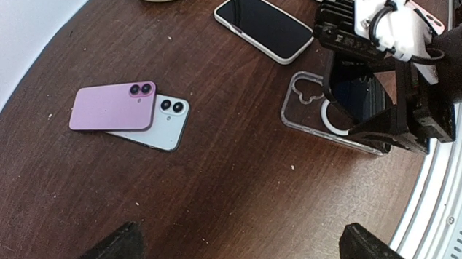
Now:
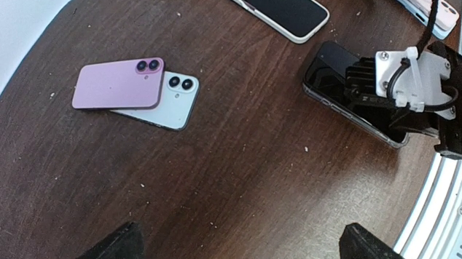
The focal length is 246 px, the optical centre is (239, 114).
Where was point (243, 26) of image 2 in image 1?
[230, 49]
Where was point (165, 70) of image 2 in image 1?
[156, 93]
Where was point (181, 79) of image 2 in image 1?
[172, 102]
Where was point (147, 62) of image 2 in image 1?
[140, 86]
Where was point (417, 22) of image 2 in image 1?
hidden
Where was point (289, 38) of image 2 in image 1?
[275, 59]
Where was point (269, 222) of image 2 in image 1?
[258, 237]
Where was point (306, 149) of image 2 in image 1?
[292, 167]
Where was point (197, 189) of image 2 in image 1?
[188, 207]
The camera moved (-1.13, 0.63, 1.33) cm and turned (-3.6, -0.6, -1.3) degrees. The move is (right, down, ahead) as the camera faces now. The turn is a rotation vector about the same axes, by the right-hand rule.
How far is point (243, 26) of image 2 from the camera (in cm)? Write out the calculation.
Match in image 1: (230, 49)
Lens distortion: small
Without the rotation = (230, 49) rotated by (3.6, 0.6, 1.3) degrees = (234, 32)
Disparity in x = 234 - 243 = -9 px, too small to triangulate
Estimated depth ≈ 32.7 cm
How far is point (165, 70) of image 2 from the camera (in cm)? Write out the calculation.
Match in image 1: (156, 93)
Lens distortion: small
Without the rotation = (156, 93) rotated by (3.6, 0.6, 1.3) degrees = (159, 76)
Disparity in x = 159 - 165 = -6 px, too small to triangulate
Estimated depth ≈ 31.6 cm
